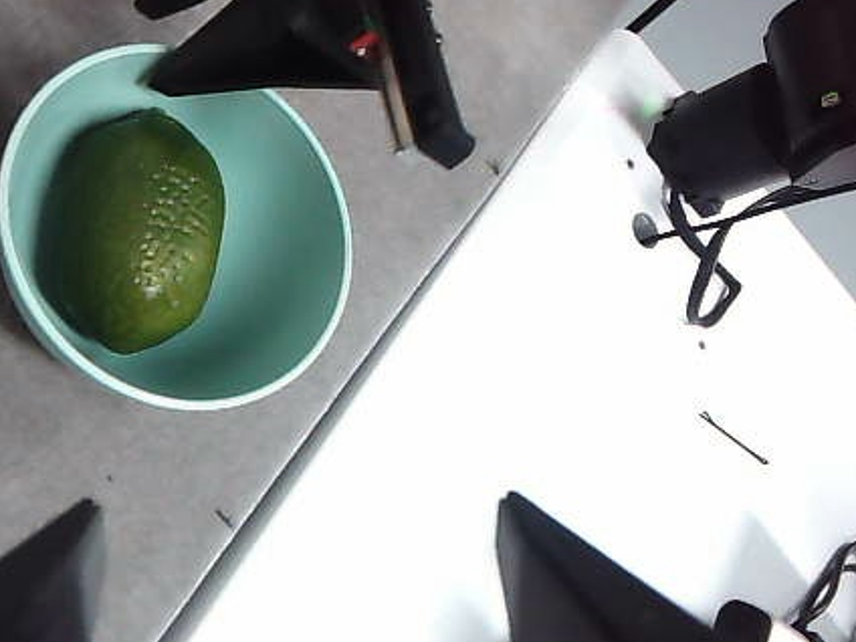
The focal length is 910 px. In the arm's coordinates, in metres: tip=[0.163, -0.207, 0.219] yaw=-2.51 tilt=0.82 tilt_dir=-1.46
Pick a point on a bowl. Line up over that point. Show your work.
Bowl: pixel (273, 309)
Spot straight below the gripper: (13, 577)
Error right in the picture ≈ 0.076 m
Error up in the picture ≈ 0.090 m
Picture right, in the arm's axes = (cos(yaw), sin(yaw)) = (cos(-2.51), sin(-2.51)) = (-0.807, -0.590)
Picture up, in the arm's axes = (-sin(yaw), cos(yaw)) = (0.590, -0.807)
Move = error right * picture right + error up * picture up = 0.076 * (-0.807, -0.590) + 0.090 * (0.590, -0.807) = (-0.008, -0.117) m
New position = tip + move = (0.163, -0.207) + (-0.008, -0.117) = (0.155, -0.324) m
Distance to move = sqrt((-0.008)^2 + (-0.117)^2) = 0.117 m
Lined up to begin with (within 0.02 m)? 0.117 >= 0.02, so no
